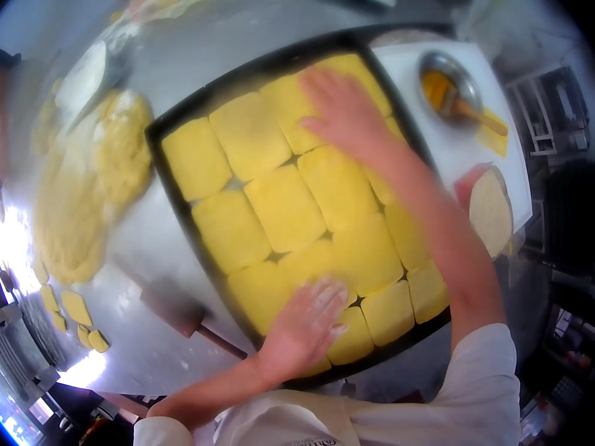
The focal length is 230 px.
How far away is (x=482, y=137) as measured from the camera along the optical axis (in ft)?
1.33

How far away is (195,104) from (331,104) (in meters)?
0.22

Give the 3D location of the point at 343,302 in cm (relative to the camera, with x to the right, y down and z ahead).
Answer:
(6.3, 10.8, 29.3)

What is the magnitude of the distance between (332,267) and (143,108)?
0.45 meters

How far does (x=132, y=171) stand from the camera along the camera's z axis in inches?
12.66

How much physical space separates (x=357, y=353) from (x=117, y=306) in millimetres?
548

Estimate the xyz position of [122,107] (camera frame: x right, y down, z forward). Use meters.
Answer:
(-0.320, -0.214, 0.289)

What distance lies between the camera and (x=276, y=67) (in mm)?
310

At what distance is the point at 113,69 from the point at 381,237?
66.5 cm

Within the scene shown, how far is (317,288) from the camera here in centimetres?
31.6

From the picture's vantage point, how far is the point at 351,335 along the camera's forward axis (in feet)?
1.28

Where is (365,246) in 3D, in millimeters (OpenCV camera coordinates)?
(114, 40, 372)

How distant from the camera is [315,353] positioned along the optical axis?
26.9 cm

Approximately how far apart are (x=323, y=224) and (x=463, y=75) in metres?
0.53

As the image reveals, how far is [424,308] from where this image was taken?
0.39 metres

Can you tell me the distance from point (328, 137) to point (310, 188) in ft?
0.29

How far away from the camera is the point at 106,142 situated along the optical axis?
0.29 m

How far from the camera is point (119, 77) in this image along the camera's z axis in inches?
12.26
